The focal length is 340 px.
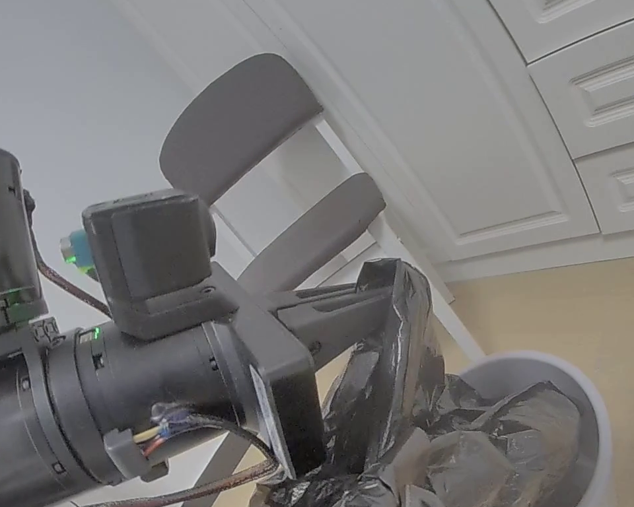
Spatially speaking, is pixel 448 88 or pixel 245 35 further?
pixel 245 35

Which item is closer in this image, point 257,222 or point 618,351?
point 618,351

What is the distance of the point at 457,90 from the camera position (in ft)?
1.87

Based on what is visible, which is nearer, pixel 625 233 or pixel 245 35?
pixel 625 233

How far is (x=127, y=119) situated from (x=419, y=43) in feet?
2.80

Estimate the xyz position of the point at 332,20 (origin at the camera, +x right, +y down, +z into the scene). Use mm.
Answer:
(12, -456, 624)

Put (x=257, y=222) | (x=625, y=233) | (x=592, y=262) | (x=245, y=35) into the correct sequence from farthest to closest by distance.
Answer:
1. (x=257, y=222)
2. (x=245, y=35)
3. (x=592, y=262)
4. (x=625, y=233)

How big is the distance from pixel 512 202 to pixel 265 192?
75.8 centimetres

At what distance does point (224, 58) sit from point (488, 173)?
2.350 ft

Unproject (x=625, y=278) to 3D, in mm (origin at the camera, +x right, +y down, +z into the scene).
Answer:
(604, 26, 506)

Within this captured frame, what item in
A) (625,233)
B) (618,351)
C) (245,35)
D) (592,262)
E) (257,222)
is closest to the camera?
(618,351)

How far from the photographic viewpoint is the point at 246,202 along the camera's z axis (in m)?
1.15

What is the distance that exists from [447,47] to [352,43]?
0.631 feet

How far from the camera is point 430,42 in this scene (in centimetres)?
54.1

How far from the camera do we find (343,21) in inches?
24.08

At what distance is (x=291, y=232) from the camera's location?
0.72 metres

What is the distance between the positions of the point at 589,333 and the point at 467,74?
52.1 cm

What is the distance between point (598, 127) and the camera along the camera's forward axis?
42.9 centimetres

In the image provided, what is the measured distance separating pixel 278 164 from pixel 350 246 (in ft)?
2.07

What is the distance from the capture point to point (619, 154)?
43.5 cm

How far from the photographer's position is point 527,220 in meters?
0.65

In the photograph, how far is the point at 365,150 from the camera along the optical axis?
80.8cm

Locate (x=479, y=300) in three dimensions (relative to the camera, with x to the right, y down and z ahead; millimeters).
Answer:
(413, 113, 803)
